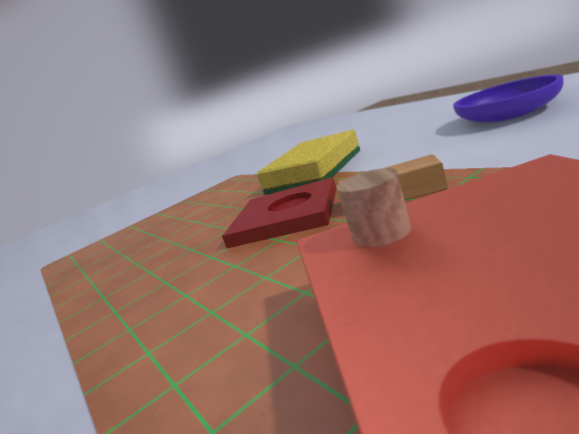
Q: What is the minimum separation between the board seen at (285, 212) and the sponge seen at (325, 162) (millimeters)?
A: About 22 mm.
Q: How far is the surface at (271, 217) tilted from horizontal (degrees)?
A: About 0 deg.
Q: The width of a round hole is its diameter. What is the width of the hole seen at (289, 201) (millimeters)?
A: About 39 mm.
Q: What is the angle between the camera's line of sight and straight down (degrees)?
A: About 72 deg.
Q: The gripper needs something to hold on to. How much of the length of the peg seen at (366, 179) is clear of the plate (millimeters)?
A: About 25 mm.
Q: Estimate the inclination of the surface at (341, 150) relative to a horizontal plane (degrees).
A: About 89 deg.
